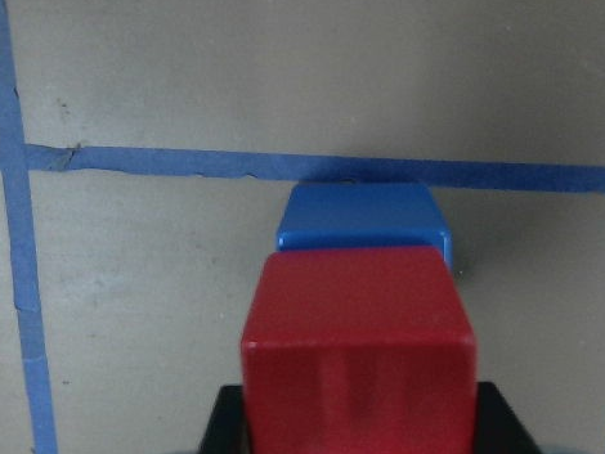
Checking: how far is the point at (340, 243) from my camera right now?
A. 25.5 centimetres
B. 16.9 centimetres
B. 16.9 centimetres
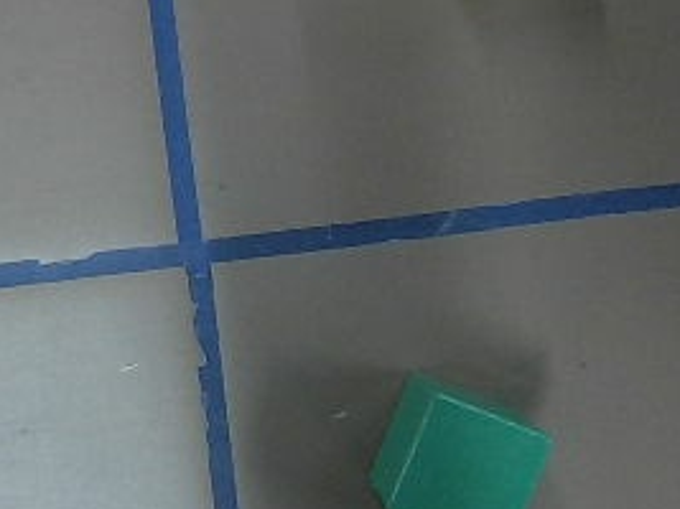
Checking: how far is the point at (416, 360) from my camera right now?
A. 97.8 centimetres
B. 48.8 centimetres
B. 48.8 centimetres
